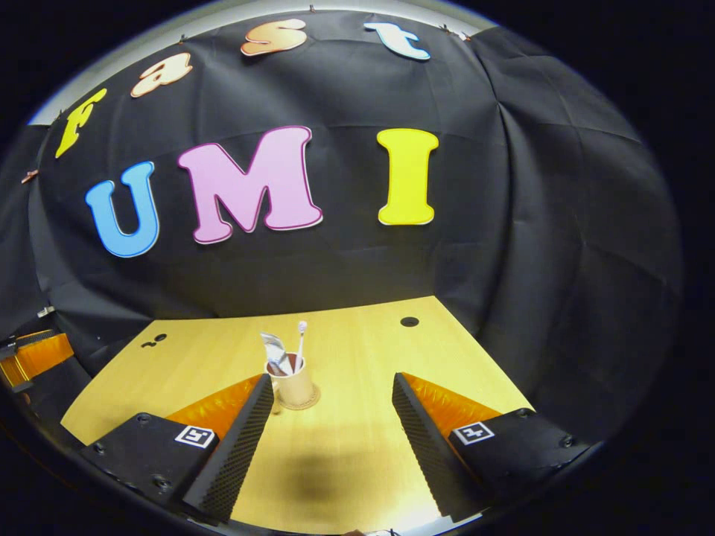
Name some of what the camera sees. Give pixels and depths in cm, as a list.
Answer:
- round coaster [301,403]: 39.7 cm
- toothpaste [275,352]: 38.6 cm

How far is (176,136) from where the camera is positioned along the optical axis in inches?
16.44

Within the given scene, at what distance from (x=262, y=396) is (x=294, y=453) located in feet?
1.012

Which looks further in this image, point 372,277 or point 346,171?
point 372,277

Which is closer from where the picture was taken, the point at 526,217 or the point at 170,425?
the point at 170,425

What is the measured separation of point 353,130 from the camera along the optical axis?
1.751ft

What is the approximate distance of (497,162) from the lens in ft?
2.039

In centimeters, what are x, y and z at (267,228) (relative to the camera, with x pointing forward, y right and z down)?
(60.0, -23.7, -12.0)

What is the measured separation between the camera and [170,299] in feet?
2.148

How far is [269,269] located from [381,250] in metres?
0.333

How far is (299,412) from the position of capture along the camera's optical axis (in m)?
0.374

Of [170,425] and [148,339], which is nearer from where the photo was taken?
[170,425]

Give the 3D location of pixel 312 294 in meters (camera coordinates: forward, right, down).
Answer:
(0.733, -0.139, 0.094)

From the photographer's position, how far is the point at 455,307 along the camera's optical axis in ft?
2.670

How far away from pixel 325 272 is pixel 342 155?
378mm

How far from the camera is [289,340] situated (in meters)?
0.625

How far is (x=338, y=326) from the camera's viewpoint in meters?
0.684

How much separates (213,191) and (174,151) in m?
0.197
